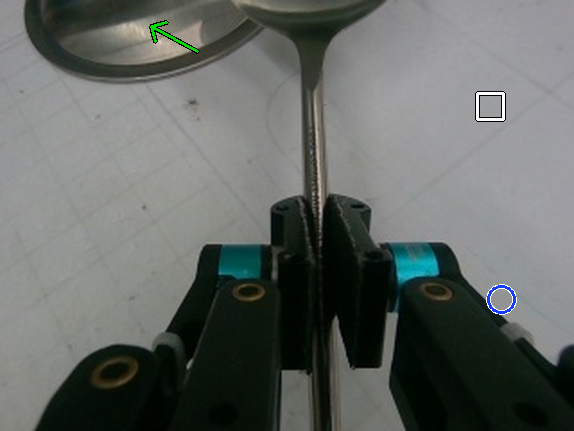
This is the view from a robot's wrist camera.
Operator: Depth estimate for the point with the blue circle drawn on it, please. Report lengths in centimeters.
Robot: ~13cm
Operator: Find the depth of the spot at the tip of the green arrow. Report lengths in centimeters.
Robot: ~19cm
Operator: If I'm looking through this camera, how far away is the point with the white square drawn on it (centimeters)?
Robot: ~16cm
